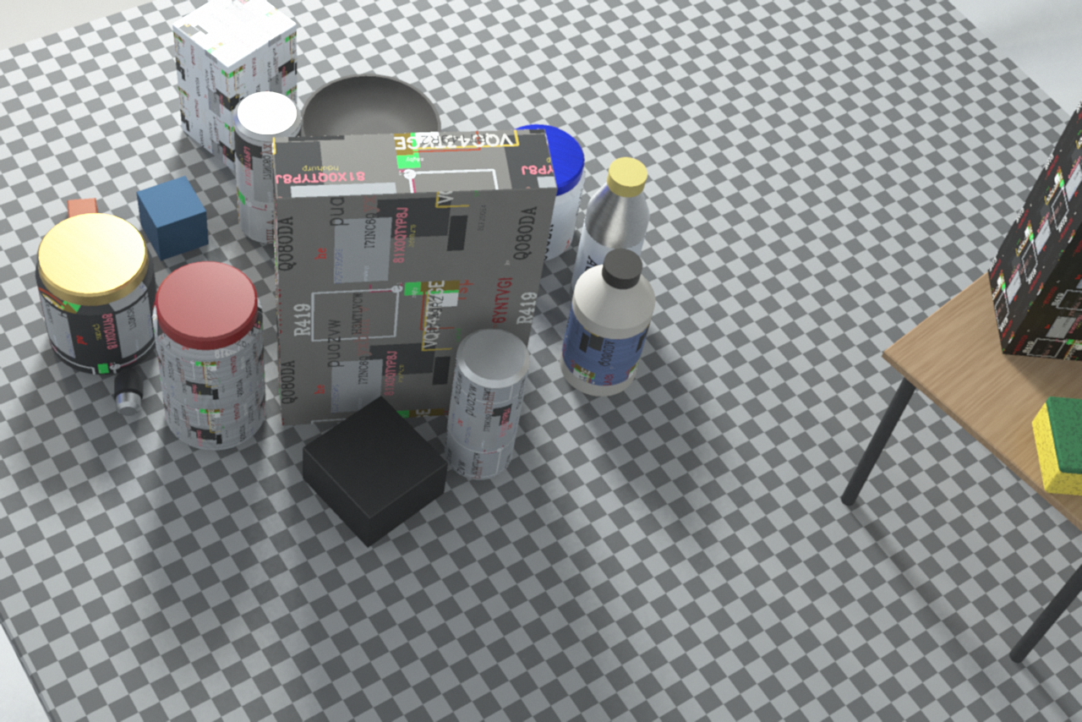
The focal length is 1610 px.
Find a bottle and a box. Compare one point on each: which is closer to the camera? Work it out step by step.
Bottle: pixel (608, 325), depth ≈ 123.8 cm
Box: pixel (401, 261), depth ≈ 111.5 cm
Compare the depths: 111.5 < 123.8
Closer to the camera: box
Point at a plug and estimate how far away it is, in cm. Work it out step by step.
Pixel: (128, 391)
Opposite edges: (128, 368), (128, 415)
Span in pixels = 415 - 368 = 47 px
Physical span ≈ 3.7 cm
Depth = focal length · physical span / span in pixels = 1610 · 3.7 / 47 = 126.7 cm
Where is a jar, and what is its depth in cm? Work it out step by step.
Pixel: (210, 355)
Opposite edges: (158, 358), (263, 353)
Span in pixels = √((263 - 158)² + (358 - 353)²) = 105 px
Physical span ≈ 7.4 cm
Depth = focal length · physical span / span in pixels = 1610 · 7.4 / 105 = 113.5 cm
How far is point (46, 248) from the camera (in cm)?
120.5
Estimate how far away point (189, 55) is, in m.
1.337
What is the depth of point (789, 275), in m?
1.412
